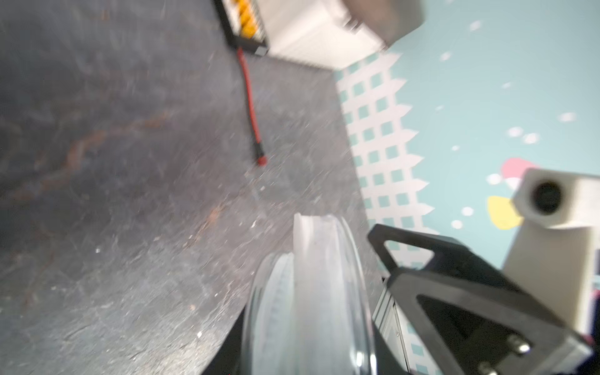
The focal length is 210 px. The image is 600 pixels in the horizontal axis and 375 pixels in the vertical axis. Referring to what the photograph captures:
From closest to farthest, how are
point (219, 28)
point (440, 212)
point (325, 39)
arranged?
point (219, 28)
point (325, 39)
point (440, 212)

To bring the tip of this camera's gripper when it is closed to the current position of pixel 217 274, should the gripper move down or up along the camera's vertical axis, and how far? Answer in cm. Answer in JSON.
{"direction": "down", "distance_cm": 4.0}

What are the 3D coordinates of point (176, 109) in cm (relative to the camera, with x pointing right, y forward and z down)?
(-12.9, 21.4, -6.9)

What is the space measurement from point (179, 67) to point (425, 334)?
0.982 feet

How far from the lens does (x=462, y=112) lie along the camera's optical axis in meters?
0.462

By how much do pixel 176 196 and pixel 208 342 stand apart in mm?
135

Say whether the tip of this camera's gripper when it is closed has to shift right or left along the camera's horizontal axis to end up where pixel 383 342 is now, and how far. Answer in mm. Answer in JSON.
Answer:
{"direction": "right", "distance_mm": 25}

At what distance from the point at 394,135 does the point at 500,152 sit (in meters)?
0.214

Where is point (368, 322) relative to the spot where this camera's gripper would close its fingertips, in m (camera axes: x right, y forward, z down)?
(0.023, -0.021, -0.004)

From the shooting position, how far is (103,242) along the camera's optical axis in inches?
6.11

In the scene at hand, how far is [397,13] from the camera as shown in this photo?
37.0 cm

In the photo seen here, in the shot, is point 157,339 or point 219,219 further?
point 219,219

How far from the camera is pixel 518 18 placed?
39.5 centimetres

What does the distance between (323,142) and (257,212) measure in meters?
0.237

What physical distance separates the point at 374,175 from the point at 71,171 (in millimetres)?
575

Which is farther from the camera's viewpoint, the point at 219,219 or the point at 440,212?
the point at 440,212

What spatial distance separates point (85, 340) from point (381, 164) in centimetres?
58.4

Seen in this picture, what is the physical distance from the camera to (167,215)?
191mm

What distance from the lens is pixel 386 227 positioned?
17.2 cm

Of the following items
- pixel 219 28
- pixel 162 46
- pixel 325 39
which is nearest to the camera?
pixel 162 46

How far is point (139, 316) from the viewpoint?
164mm

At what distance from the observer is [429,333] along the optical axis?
0.117 meters

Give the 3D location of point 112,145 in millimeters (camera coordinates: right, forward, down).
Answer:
(-153, 169, -28)

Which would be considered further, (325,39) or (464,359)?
(325,39)

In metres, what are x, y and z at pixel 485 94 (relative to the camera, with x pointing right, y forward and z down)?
(0.382, 0.437, -0.170)

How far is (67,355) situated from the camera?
0.438 feet

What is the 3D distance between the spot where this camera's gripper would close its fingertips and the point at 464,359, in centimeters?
10.3
